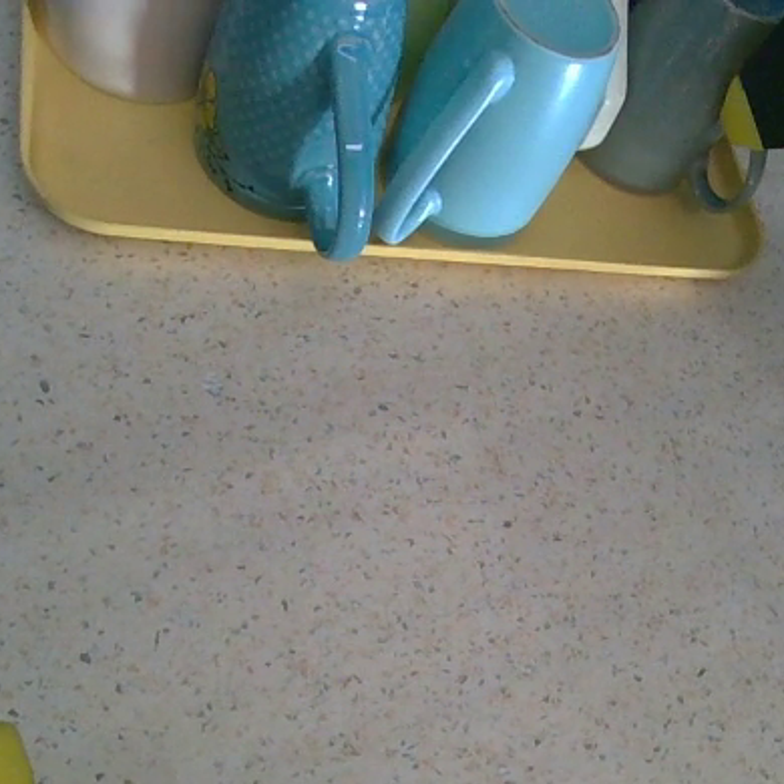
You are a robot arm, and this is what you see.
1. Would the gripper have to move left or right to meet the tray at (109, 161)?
left
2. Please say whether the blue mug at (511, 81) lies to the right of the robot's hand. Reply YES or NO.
YES.
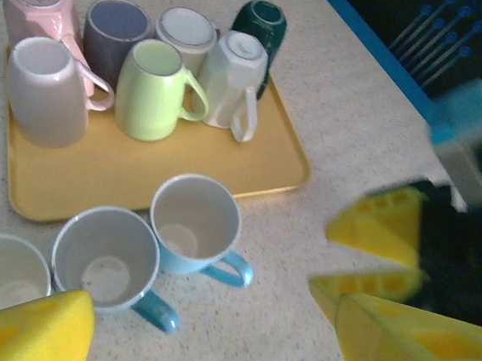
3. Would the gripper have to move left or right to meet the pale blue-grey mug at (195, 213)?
left
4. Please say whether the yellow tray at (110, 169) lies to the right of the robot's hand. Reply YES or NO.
NO.
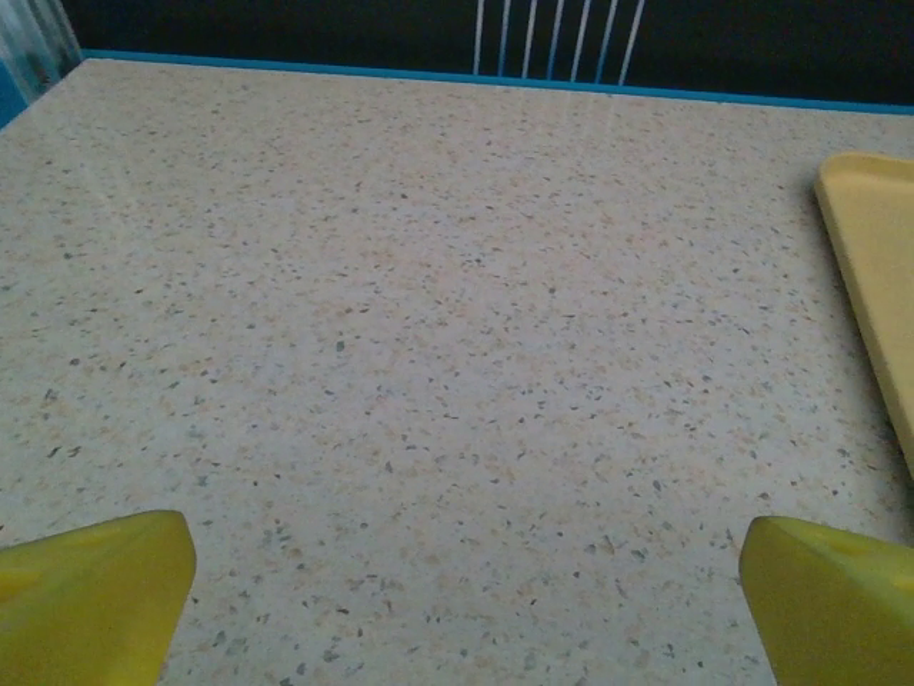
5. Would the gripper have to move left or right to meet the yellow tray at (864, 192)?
right
